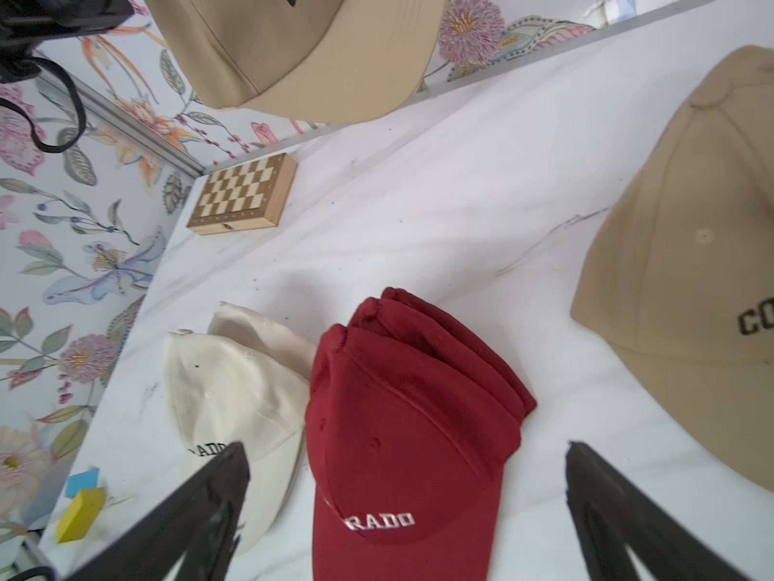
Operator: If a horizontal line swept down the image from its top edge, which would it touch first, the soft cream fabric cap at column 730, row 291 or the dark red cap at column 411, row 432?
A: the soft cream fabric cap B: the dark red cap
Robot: A
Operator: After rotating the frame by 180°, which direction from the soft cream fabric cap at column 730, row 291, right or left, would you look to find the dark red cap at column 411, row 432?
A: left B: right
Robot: B
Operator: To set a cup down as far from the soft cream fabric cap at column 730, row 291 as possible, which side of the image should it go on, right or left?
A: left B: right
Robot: A
